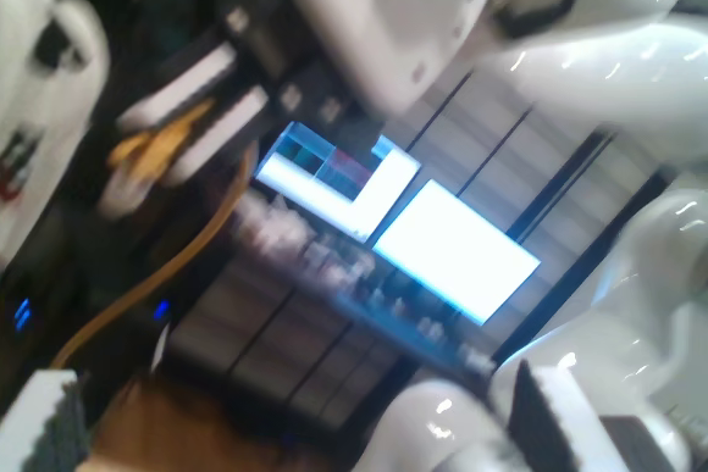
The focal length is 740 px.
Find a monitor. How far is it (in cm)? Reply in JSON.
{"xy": [437, 240], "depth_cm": 242.9}
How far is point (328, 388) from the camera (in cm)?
276.7
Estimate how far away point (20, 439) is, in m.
0.11
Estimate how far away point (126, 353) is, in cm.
173.0
